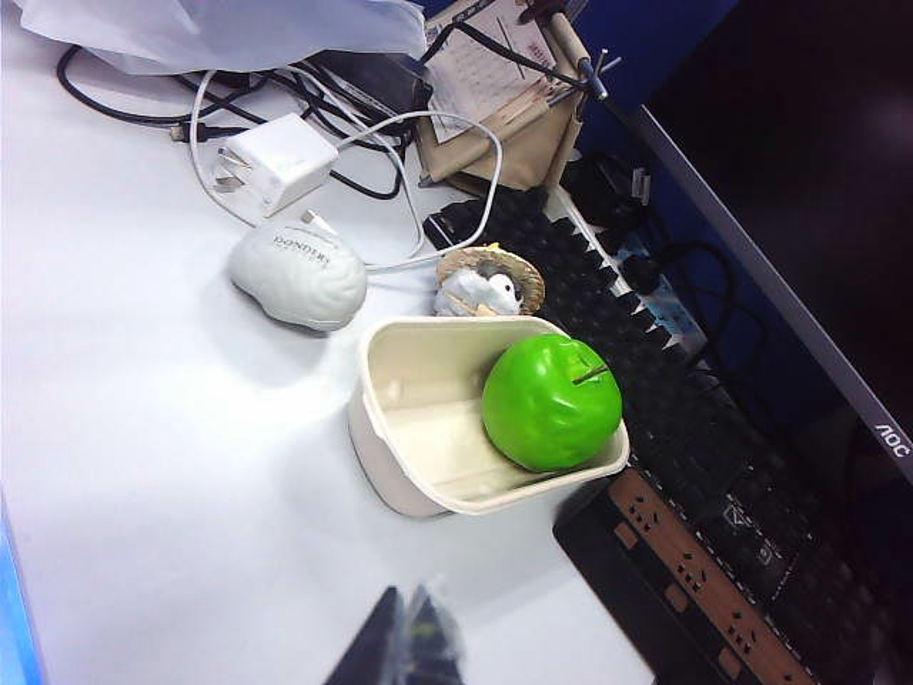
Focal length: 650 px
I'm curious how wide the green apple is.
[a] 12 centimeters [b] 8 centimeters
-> b
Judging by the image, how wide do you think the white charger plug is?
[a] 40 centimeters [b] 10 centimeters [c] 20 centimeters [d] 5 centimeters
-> d
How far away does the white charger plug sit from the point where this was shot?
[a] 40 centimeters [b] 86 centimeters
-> a
